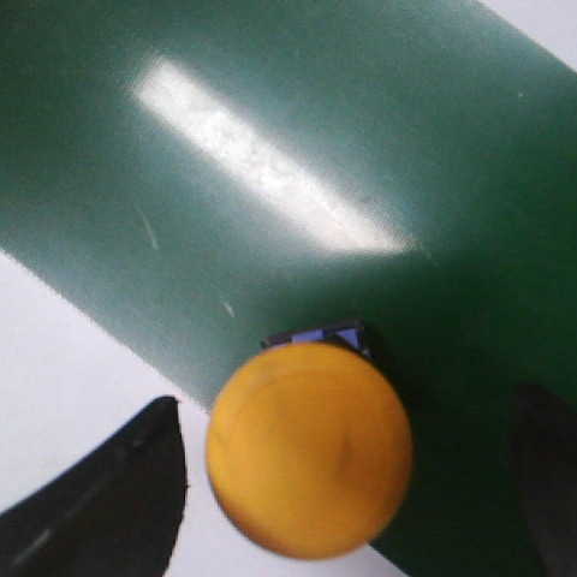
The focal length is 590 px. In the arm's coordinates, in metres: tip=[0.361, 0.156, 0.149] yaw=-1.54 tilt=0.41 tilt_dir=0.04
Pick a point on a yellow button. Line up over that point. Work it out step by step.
Yellow button: pixel (309, 441)
Spot straight below the gripper: (356, 437)
Gap right in the picture ≈ -0.008 m
Gap up in the picture ≈ 0.004 m
Picture right, in the arm's axes = (cos(yaw), sin(yaw)) = (cos(-1.54), sin(-1.54)) = (0.031, -1.000)
Picture up, in the arm's axes = (-sin(yaw), cos(yaw)) = (1.000, 0.031)
Move = gap right × picture right + gap up × picture up = -0.008 × (0.031, -1.000) + 0.004 × (1.000, 0.031) = (0.004, 0.008) m
Goal = tip + move = (0.361, 0.156) + (0.004, 0.008) = (0.365, 0.164) m
Distance to move = √(0.004² + 0.008²) = 0.009 m
Already lined up (within 0.02 m)? 0.009 < 0.02, so yes
